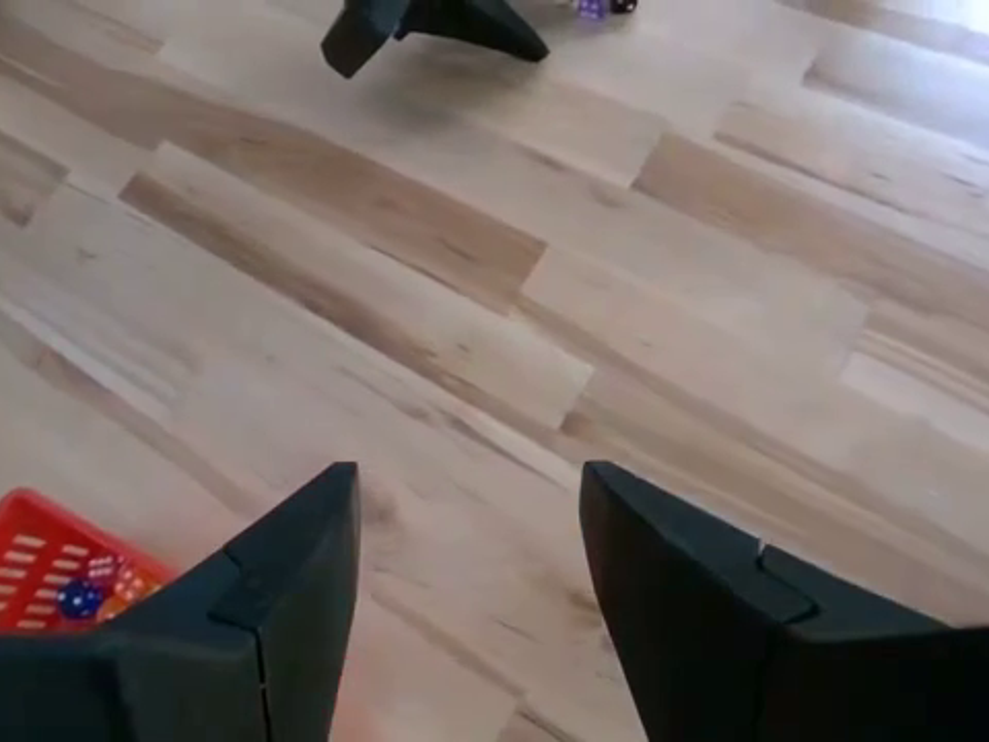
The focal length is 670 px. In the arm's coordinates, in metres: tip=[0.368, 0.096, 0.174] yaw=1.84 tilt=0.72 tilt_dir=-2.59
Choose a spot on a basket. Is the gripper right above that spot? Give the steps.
Basket: pixel (36, 549)
Going straight down, the gripper lands at: (548, 555)
Error right in the image ≈ -0.213 m
Error up in the image ≈ 0.001 m
Image right, in the arm's axes = (cos(yaw), sin(yaw)) = (cos(1.84), sin(1.84)) = (-0.266, 0.964)
Image up, in the arm's axes = (-sin(yaw), cos(yaw)) = (-0.964, -0.266)
Move = error right · image right + error up · image up = -0.213 · (-0.266, 0.964) + 0.001 · (-0.964, -0.266) = (0.056, -0.206) m
New position = tip + move = (0.368, 0.096) + (0.056, -0.206) = (0.424, -0.110) m
Length of the move = √(0.056² + (-0.206)²) = 0.213 m
Lined up (within 0.02 m)? 0.213 ≥ 0.02, so no
